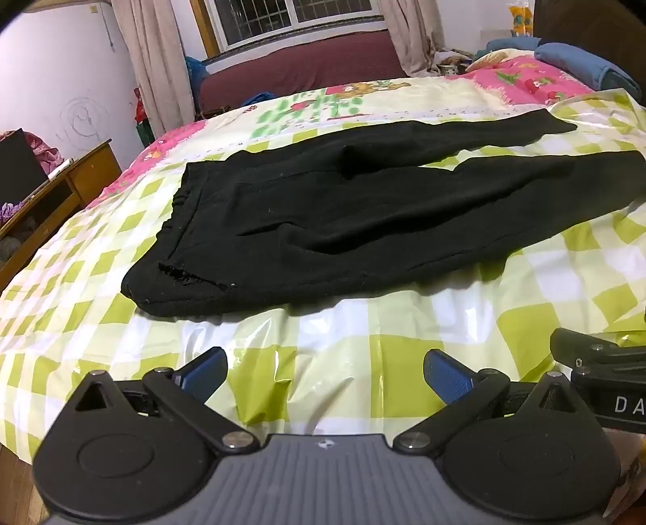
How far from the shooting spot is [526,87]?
1.906 feet

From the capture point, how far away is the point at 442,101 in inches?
25.10

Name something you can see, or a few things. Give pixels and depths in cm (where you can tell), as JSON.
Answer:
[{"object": "glossy green-and-white checked sheet", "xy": [403, 323], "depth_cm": 18.9}, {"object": "bed", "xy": [363, 343], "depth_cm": 17.9}, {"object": "barred window", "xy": [291, 15]}, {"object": "wooden desk", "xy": [81, 177], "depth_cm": 110.6}]

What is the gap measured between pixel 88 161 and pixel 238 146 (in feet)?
3.969

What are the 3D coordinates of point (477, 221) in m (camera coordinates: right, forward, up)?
(0.136, 0.241, 0.050)

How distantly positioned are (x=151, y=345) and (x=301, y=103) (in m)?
0.917

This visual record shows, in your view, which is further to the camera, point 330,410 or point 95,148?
point 95,148

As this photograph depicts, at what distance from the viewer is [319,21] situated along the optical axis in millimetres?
1691

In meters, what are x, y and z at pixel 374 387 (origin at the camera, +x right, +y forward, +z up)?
(0.027, 0.154, -0.059)

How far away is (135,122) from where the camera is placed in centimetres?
199.3

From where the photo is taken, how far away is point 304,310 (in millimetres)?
214

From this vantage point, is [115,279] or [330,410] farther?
[115,279]

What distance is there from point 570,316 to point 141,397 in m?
0.242

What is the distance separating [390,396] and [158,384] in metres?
0.115

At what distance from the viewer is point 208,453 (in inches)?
2.10

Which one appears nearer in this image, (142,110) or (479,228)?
(479,228)

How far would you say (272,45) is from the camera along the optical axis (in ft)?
5.933

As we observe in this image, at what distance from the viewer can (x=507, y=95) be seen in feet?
1.927
